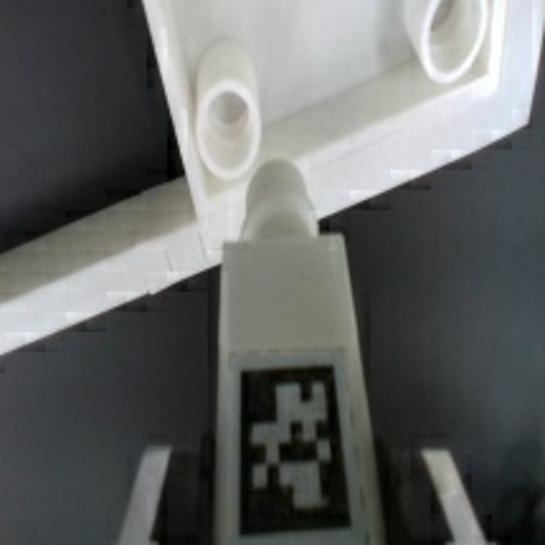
* **measured depth of the point at column 477, row 226:** 11.5 inches.
* **distance the point at column 477, row 226 to the point at column 361, row 262:** 3.4 inches.
* **depth to the point at column 515, row 523:** 18.8 inches.
* **farther from viewpoint the point at column 538, row 89 vs the point at column 92, row 36:** The point at column 538, row 89.
* **the point at column 515, row 523 → the point at column 140, row 328 length:** 17.8 inches.
* **distance camera to the point at column 361, row 262:** 11.5 inches.
* **camera-to-point at column 340, row 231 distance:** 10.9 inches.
* **Euclidean distance the point at column 340, row 231 to the point at column 538, row 89:** 5.2 inches.
